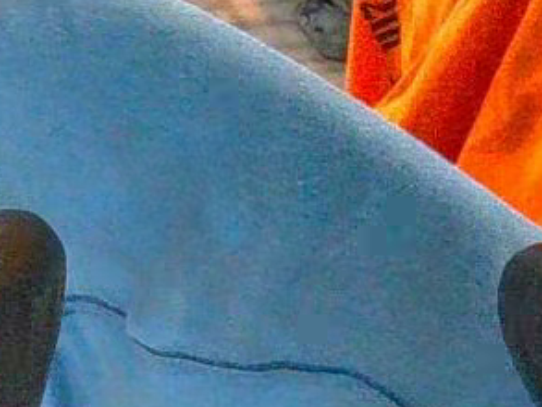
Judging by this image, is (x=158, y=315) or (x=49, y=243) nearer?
(x=49, y=243)

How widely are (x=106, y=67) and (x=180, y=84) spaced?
14mm

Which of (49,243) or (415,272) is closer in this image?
(49,243)

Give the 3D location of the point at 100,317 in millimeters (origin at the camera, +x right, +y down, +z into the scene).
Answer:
(-38, 25, 166)

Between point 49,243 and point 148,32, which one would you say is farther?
point 148,32

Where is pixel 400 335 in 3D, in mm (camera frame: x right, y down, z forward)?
(22, 23, 131)

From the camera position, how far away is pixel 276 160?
126mm

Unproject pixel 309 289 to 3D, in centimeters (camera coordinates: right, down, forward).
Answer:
(0.7, 1.6, 13.6)

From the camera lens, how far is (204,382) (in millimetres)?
159

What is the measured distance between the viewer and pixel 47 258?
0.095 metres

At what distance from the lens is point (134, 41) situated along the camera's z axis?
127 mm

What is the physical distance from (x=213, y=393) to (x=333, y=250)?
50 mm

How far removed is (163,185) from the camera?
140 millimetres

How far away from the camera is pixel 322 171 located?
0.124 m

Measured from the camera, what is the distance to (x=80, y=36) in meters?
0.130

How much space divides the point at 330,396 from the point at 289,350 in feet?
0.039

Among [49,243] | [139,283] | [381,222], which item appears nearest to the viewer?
[49,243]

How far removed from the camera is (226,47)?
0.123 m

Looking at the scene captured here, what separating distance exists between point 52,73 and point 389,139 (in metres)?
0.061

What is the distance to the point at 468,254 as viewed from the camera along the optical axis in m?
0.119

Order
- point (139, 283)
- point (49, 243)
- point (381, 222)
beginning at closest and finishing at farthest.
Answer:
point (49, 243), point (381, 222), point (139, 283)

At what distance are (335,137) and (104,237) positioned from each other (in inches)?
2.28
